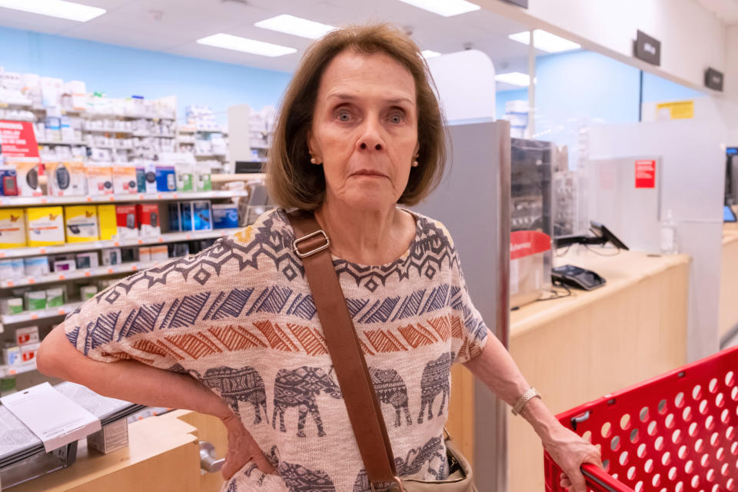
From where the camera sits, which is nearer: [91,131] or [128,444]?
[128,444]

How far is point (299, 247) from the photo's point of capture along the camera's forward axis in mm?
1063

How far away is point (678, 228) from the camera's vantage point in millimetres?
4047

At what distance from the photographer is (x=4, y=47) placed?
9711 millimetres

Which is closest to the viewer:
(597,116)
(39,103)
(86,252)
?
(86,252)

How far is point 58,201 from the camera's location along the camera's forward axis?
4.23 meters

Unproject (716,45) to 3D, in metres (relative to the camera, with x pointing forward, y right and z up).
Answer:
(6.89, 4.30, 2.48)

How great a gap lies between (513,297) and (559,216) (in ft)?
2.62

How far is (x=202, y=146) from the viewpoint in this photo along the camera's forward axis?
38.9 ft

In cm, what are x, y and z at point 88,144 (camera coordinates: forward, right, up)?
(958, -482, 174)

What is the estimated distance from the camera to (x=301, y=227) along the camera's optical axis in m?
1.11

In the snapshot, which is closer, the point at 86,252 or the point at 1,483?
the point at 1,483

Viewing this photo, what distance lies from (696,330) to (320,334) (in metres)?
3.94

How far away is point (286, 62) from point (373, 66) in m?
12.5

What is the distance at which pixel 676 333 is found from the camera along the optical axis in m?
3.85

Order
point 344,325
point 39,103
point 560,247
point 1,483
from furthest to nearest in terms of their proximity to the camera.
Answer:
point 39,103, point 560,247, point 1,483, point 344,325

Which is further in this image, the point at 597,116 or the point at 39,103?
the point at 597,116

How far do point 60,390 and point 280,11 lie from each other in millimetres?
8140

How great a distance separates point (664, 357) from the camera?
365 centimetres

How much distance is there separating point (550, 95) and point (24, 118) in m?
9.82

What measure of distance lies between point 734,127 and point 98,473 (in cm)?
854

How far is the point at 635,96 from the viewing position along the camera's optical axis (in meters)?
10.4

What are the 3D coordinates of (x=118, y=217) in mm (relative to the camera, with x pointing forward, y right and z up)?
(4668, -2099, 235)
